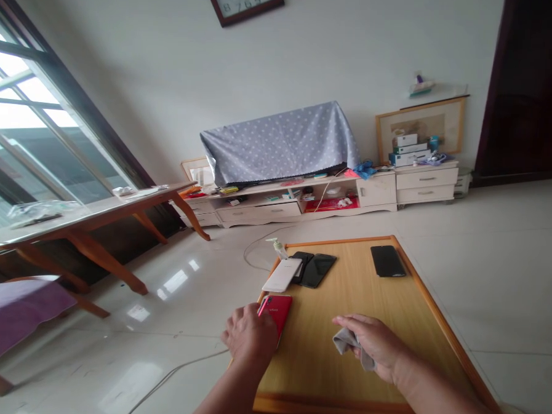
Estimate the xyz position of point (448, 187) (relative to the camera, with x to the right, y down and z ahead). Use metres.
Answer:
(1.473, -0.218, 1.463)

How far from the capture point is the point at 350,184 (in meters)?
1.920

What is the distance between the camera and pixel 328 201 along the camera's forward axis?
218.4 centimetres

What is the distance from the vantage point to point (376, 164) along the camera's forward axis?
1.896 m

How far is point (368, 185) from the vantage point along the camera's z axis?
1628mm

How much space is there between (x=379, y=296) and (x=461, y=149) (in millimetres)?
2037

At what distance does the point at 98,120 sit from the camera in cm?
245.5

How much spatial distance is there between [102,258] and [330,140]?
209.8 cm

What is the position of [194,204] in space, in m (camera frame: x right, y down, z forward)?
(-0.897, -0.041, 2.425)

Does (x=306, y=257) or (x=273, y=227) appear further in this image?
(x=273, y=227)

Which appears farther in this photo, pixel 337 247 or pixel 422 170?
pixel 422 170

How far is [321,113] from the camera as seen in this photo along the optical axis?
1.567 meters

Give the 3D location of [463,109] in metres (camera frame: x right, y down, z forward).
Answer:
(1.526, -1.066, 1.383)

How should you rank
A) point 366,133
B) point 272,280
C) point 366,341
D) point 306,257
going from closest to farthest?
point 366,341, point 272,280, point 306,257, point 366,133

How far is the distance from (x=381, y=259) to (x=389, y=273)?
62 millimetres

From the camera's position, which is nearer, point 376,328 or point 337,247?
point 376,328

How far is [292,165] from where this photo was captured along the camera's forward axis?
191.6 cm

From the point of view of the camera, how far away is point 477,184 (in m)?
1.717

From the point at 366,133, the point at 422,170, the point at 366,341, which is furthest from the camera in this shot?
the point at 366,133

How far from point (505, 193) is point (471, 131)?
0.837 meters

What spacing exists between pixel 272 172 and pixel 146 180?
5.737 ft

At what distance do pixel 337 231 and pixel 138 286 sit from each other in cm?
159.6

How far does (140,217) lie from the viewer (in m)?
2.526
